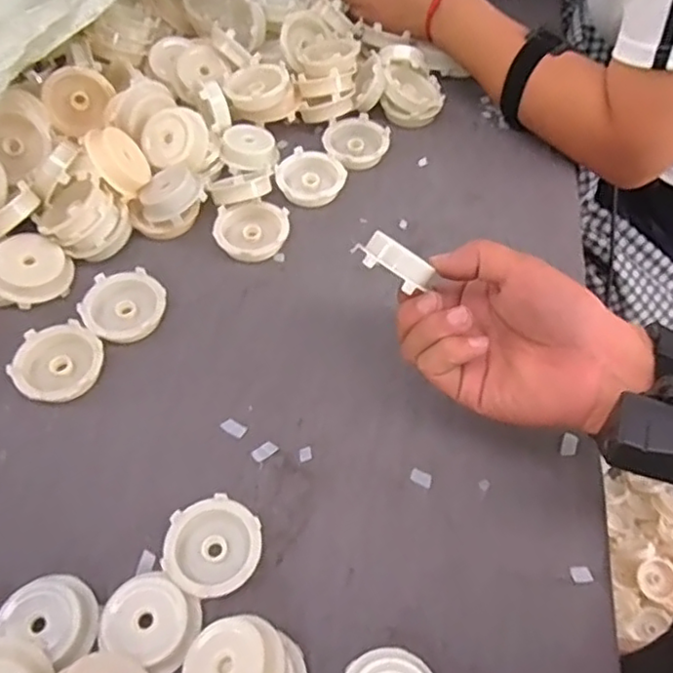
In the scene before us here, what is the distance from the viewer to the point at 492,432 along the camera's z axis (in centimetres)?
41.1

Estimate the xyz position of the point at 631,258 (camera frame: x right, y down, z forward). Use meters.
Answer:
(0.315, -0.083, 0.667)

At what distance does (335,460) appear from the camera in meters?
0.401

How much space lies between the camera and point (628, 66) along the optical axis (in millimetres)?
485

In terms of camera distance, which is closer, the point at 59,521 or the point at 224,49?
the point at 59,521

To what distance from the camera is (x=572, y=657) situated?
34.0cm

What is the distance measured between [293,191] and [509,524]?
307 mm

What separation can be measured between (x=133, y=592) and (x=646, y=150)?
50.1 cm

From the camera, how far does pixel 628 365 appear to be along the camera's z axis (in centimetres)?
32.7

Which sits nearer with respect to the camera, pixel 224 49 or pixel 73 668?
pixel 73 668

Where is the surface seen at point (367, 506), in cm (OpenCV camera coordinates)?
(1.9, 10.5, 38.7)

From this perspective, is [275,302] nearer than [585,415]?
No

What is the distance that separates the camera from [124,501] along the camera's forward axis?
15.42 inches

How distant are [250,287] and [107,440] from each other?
152 mm

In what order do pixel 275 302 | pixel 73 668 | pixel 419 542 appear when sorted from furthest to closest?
pixel 275 302, pixel 419 542, pixel 73 668

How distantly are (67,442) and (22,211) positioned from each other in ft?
0.593

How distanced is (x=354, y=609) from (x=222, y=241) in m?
0.282

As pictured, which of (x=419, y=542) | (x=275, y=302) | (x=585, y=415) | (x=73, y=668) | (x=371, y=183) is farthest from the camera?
(x=371, y=183)

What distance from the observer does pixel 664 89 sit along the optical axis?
1.563 ft

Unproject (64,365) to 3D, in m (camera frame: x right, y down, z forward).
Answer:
(-0.187, 0.020, 0.432)

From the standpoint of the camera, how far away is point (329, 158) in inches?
21.30

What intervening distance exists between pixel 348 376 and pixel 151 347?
14.2 cm

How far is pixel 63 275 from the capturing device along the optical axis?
1.540 ft
